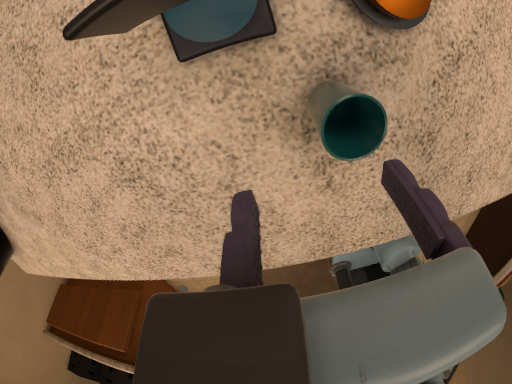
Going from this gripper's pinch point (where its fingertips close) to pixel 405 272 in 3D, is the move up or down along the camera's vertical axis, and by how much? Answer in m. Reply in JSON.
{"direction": "down", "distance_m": 0.019}

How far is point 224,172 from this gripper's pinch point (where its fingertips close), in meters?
0.20

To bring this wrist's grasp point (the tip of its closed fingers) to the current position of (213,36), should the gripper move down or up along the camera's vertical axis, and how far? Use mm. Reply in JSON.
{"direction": "up", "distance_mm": 152}

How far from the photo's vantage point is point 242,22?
16.1cm

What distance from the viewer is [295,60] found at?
0.21 metres

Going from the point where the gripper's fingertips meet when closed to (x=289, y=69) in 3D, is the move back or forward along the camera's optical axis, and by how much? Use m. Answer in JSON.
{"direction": "forward", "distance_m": 0.099}

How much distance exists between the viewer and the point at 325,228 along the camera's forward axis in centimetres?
39.2

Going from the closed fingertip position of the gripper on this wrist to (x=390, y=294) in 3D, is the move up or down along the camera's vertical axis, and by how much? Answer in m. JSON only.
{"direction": "down", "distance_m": 0.022}

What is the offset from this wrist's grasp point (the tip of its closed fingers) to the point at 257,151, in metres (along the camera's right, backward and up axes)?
(0.002, -0.169, 0.058)

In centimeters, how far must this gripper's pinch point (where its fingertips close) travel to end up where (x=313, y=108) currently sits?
14.2

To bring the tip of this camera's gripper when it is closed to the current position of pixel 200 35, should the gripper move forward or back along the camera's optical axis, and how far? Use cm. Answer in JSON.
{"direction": "forward", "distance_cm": 4.9}

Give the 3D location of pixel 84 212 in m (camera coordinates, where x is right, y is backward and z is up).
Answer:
(-0.362, -0.362, -0.043)

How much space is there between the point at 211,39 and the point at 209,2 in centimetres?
3.9

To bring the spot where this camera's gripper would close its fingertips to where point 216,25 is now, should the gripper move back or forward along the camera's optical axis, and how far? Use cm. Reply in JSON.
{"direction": "forward", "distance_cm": 4.2}

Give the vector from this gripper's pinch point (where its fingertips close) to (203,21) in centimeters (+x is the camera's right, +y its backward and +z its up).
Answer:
(-5.0, -3.8, 16.3)

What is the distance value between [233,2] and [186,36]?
5.6 cm

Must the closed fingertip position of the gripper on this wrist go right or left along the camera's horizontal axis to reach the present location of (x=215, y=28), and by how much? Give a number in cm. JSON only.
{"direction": "left", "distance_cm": 3.9}

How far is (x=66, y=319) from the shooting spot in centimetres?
167.2

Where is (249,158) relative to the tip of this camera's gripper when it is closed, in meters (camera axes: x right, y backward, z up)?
(-0.009, -0.175, 0.049)

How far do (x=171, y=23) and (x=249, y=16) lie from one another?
0.249 ft
